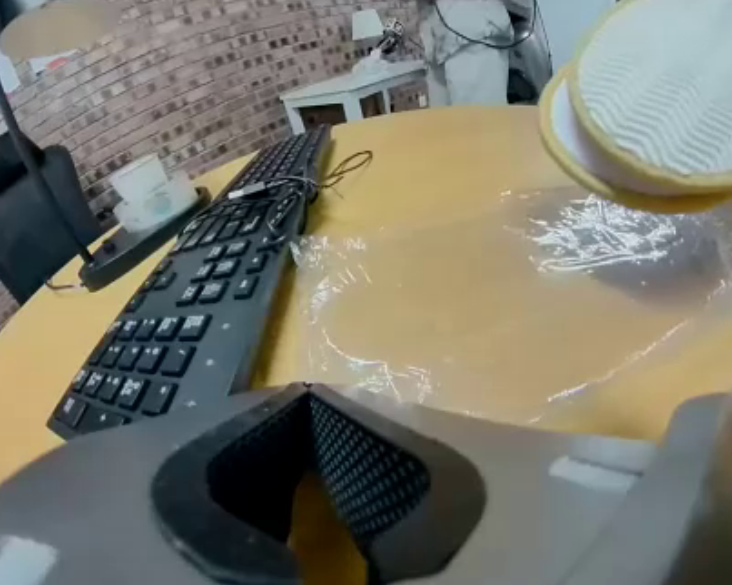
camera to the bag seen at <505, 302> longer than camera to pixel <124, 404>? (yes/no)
yes
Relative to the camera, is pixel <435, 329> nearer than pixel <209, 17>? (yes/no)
yes
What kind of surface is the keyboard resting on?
A yellowish wood-coloured table
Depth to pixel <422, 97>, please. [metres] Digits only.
2.004
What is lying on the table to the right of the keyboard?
A sheet or bag of clear plastic is lying to the right of the keyboard.
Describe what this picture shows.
A gripper is over a wooden-coloured table that has a black keyboard, clear plastic, a lamp base with white cup-like items, and round white pads with yellow edges, with a brick-patterned wall behind.
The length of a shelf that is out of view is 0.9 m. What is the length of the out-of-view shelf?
0.9 m
